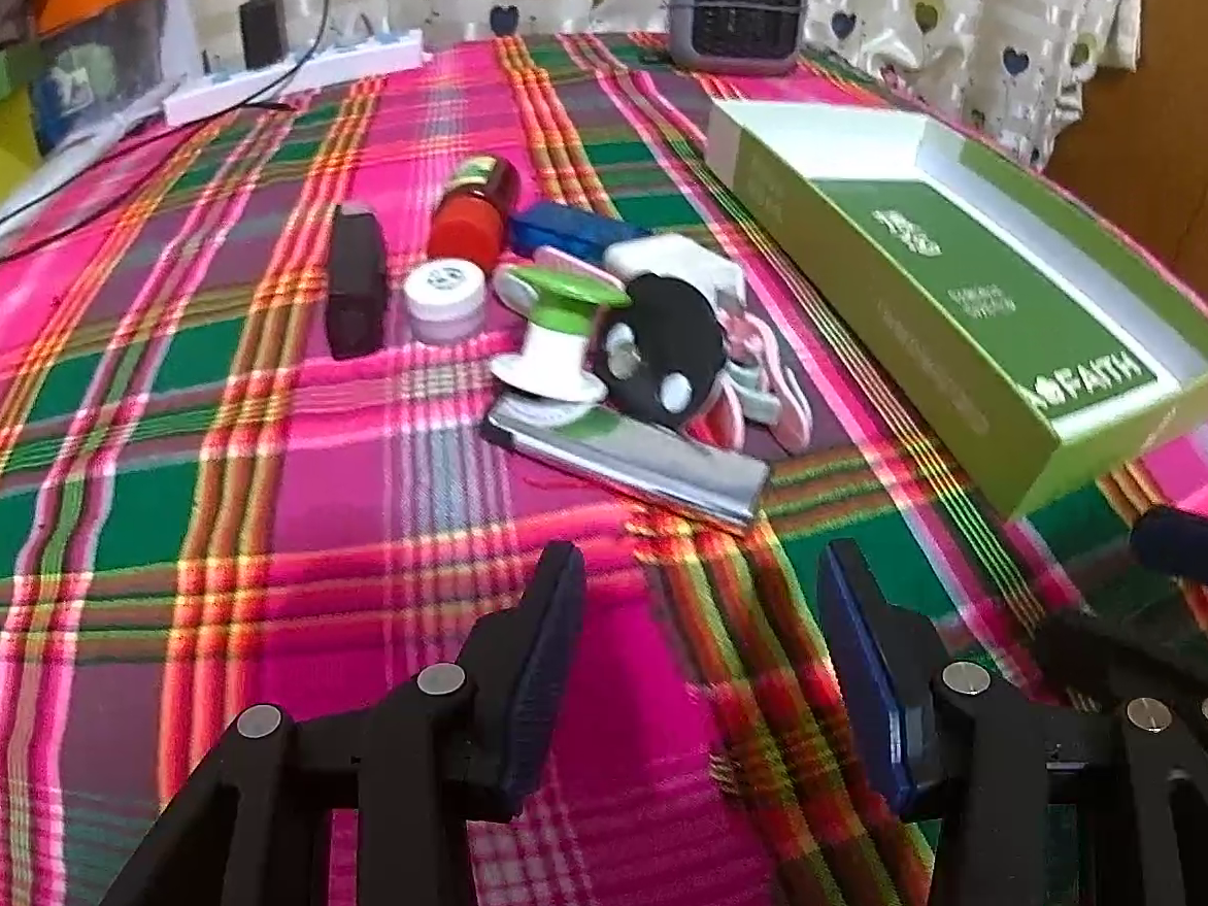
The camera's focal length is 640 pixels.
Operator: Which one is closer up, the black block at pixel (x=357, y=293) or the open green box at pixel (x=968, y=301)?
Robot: The black block
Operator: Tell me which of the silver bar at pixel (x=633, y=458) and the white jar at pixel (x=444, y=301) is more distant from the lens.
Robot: The white jar
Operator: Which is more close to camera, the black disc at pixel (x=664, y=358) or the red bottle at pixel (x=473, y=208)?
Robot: The black disc
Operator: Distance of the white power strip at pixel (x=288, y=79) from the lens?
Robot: 415 mm
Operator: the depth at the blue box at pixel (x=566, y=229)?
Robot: 229 mm
